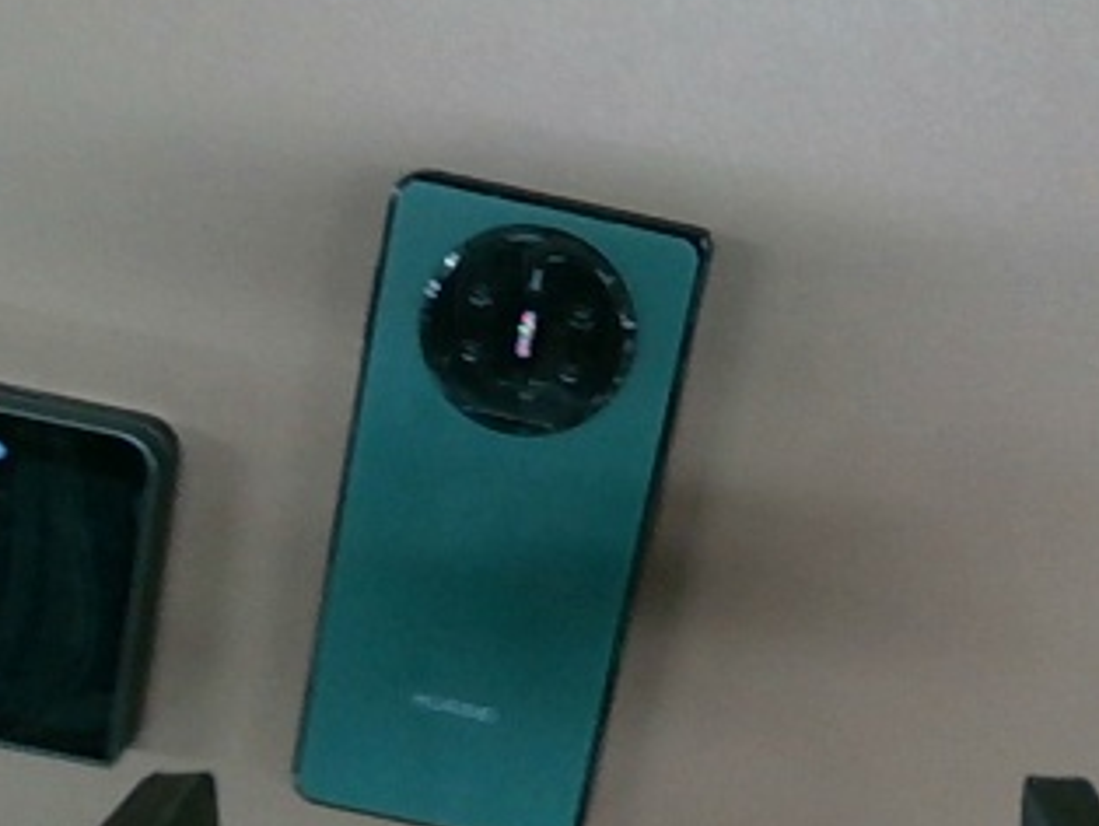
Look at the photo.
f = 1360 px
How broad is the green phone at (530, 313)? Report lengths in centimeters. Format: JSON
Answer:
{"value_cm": 6.9}
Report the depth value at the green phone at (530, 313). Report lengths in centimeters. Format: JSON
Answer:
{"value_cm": 29.8}
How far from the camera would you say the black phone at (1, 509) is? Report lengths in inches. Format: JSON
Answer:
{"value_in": 11.9}
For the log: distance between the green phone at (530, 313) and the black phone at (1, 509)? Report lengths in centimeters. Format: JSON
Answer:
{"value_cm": 12.8}
